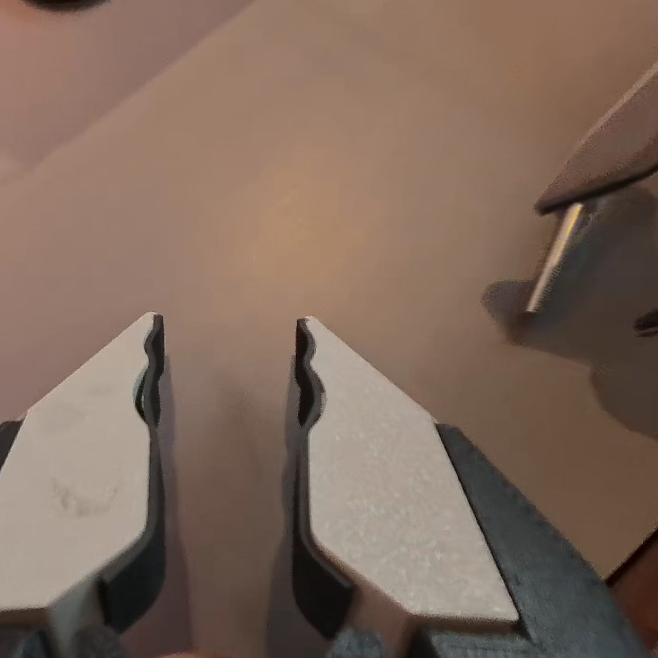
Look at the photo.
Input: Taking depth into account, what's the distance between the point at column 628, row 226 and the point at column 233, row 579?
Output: 6.9 in.
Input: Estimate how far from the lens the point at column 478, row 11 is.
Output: 8.4 in.
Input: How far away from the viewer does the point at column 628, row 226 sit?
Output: 7.7 in.
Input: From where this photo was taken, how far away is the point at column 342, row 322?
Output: 6.8 in.
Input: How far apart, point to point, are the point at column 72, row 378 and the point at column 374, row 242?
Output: 4.6 in.
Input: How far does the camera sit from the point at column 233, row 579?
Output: 5.8 in.
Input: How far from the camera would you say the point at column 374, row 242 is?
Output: 7.2 in.
